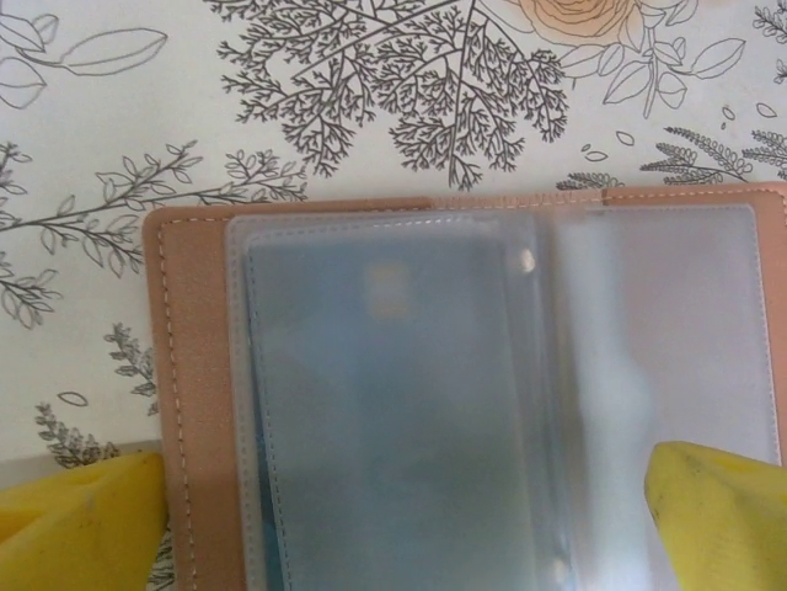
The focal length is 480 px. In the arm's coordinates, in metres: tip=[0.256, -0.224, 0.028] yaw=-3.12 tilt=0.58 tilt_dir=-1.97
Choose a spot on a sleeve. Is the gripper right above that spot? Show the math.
Sleeve: at (383, 420)
Going straight down, the gripper lands at: (393, 457)
Gap right in the image: about -0.003 m
Gap up in the image: about 0.008 m
Image right, in the arm's axes = (cos(yaw), sin(yaw)) = (cos(-3.12), sin(-3.12)) = (-1.000, -0.022)
Image up, in the arm's axes = (-sin(yaw), cos(yaw)) = (0.022, -1.000)
Move = gap right * image right + gap up * image up = -0.003 * (-1.000, -0.022) + 0.008 * (0.022, -1.000) = (0.003, -0.008) m
Target = tip + move = (0.256, -0.224) + (0.003, -0.008) = (0.259, -0.232) m
Distance to move = sqrt(0.003^2 + (-0.008)^2) = 0.009 m
Lined up (within 0.02 m)? 0.009 < 0.02, so yes
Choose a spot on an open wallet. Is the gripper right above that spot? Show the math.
Open wallet: at (492, 408)
Going straight down, the gripper lands at: (393, 457)
Gap right in the image: about 0.024 m
Gap up in the image: about 0.008 m
Image right, in the arm's axes = (cos(yaw), sin(yaw)) = (cos(-3.12), sin(-3.12)) = (-1.000, -0.022)
Image up, in the arm's axes = (-sin(yaw), cos(yaw)) = (0.022, -1.000)
Move = gap right * image right + gap up * image up = 0.024 * (-1.000, -0.022) + 0.008 * (0.022, -1.000) = (-0.024, -0.009) m
Target = tip + move = (0.256, -0.224) + (-0.024, -0.009) = (0.232, -0.233) m
Distance to move = sqrt((-0.024)^2 + (-0.009)^2) = 0.026 m
Lined up (within 0.02 m)? 0.026 >= 0.02, so no
